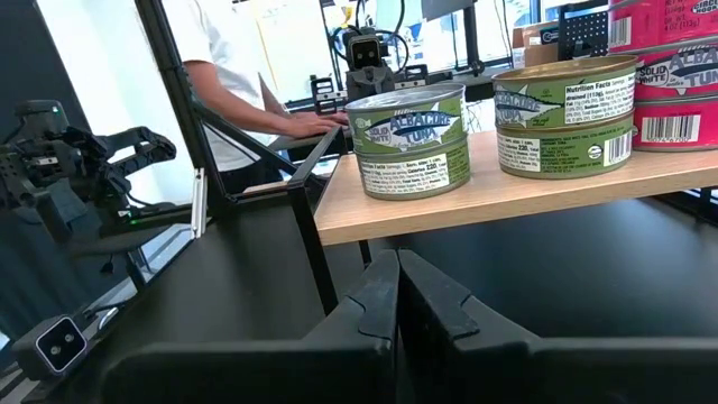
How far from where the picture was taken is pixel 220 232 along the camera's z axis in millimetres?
666

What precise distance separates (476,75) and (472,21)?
1.185 feet

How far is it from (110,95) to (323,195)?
257.1cm

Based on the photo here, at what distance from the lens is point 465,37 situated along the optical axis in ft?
4.54

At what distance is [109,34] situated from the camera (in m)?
2.22

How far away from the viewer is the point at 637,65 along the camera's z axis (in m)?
0.23

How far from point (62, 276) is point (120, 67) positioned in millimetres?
1309

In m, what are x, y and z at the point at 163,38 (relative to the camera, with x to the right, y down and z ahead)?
(-0.365, -0.293, 0.646)

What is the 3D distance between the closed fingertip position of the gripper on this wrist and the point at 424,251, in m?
0.36

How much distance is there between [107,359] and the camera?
38.2 cm

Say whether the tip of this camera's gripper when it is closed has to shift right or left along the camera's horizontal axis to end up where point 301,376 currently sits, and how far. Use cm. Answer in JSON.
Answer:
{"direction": "left", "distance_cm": 1.7}

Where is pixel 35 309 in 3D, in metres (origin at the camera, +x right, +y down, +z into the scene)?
(-1.722, 0.560, 1.868)

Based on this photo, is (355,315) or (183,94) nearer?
(355,315)

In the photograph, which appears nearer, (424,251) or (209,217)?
(424,251)

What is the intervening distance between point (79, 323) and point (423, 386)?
51.2 cm

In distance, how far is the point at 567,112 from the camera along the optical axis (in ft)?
0.70

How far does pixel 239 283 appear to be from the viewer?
18.85 inches

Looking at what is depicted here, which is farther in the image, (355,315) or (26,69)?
(26,69)

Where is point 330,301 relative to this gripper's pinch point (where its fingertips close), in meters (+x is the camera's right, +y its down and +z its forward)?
(-0.035, 0.049, 0.138)

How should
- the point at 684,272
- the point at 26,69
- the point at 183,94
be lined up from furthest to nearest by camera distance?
the point at 26,69 → the point at 183,94 → the point at 684,272

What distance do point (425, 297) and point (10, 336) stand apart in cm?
251.2

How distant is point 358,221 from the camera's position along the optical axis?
229 millimetres

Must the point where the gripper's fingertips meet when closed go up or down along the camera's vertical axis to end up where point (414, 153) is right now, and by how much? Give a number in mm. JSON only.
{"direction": "up", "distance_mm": 49}

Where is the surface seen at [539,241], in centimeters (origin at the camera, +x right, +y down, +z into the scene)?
(20.9, 4.8, 43.6)

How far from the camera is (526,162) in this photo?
0.24 m

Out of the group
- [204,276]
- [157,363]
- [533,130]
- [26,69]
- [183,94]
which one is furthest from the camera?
[26,69]

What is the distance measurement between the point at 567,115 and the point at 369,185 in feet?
0.43
